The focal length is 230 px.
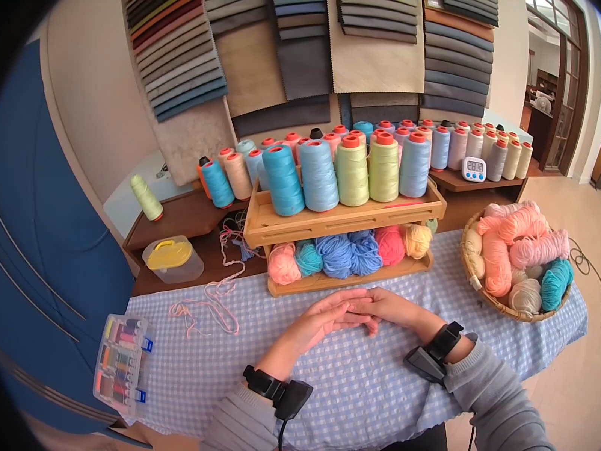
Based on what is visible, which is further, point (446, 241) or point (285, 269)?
point (446, 241)

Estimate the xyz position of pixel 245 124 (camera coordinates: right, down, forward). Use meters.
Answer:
(-0.144, -0.256, 0.538)

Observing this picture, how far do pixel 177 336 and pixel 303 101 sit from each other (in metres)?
0.587

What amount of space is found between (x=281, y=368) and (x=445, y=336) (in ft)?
0.815

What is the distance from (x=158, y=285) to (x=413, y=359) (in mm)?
606

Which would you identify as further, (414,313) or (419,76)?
(419,76)

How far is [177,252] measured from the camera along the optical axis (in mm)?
465

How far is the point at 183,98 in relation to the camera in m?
0.428

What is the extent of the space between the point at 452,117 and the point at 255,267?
0.641m

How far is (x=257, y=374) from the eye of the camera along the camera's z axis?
0.283 m

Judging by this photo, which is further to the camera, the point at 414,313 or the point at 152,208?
the point at 152,208

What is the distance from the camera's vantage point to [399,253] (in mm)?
387

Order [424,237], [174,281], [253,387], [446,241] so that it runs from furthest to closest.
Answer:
[174,281]
[446,241]
[424,237]
[253,387]

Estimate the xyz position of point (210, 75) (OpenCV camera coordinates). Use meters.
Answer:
(-0.200, -0.318, 0.390)

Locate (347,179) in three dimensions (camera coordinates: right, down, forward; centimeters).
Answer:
(7.0, -7.1, 34.1)

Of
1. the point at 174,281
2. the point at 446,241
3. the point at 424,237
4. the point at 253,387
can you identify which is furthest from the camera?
the point at 174,281

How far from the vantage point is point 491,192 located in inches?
20.91

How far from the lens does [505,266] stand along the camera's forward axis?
0.959ft

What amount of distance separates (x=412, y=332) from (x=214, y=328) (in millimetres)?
374

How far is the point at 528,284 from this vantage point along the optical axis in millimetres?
240

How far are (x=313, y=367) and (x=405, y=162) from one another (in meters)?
0.364

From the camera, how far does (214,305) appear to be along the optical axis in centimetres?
44.1

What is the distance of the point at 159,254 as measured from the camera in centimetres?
46.7
